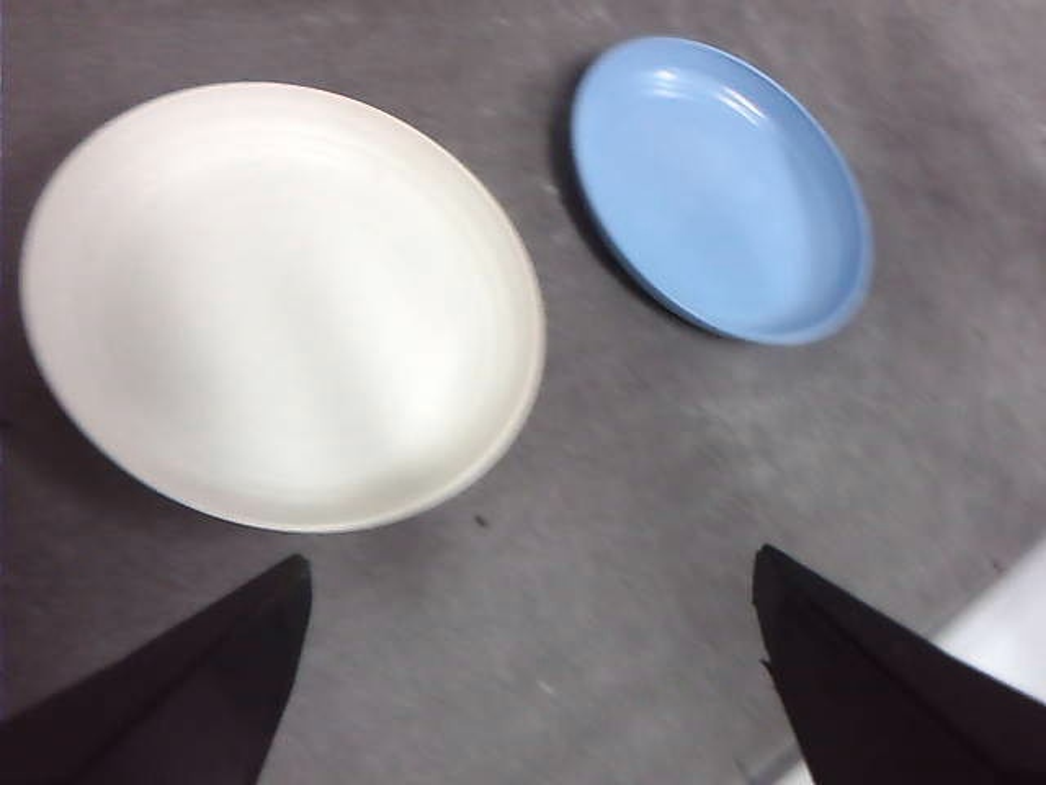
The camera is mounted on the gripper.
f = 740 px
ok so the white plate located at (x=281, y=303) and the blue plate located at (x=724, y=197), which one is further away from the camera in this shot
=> the blue plate
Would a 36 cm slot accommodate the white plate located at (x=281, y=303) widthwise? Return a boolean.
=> true
